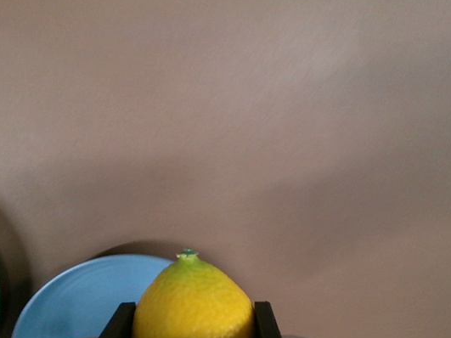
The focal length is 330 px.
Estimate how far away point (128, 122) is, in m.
0.271
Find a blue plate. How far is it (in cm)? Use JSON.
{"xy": [74, 306], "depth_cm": 28.6}
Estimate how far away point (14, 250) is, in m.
0.282
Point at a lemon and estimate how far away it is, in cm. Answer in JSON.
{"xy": [193, 329], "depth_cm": 12.1}
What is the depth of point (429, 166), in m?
0.302
